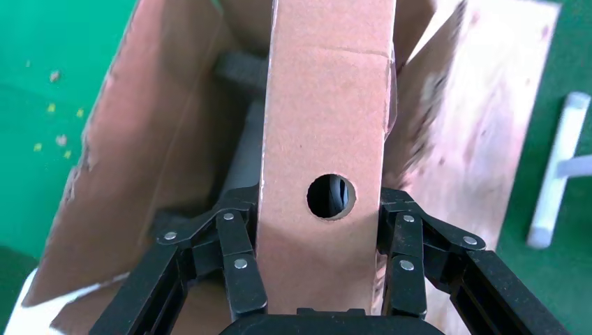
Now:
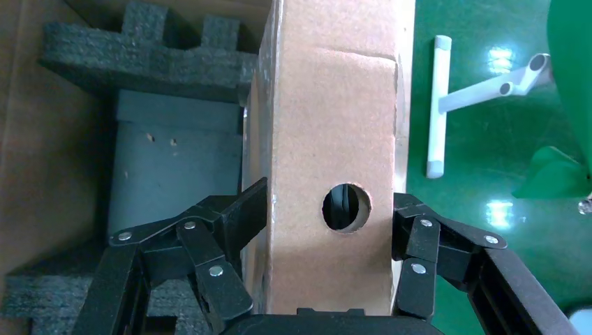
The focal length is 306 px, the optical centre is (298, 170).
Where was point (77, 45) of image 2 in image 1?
[236, 66]
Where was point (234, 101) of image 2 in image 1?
hidden
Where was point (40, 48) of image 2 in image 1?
[213, 66]
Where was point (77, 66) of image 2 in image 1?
[232, 81]
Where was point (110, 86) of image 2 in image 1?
[248, 98]
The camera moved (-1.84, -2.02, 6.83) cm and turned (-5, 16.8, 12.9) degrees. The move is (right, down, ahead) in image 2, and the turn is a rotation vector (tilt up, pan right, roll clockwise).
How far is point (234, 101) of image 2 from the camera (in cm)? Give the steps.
In image 1: hidden, so can't triangulate
Depth by eye ~ 41.0 cm
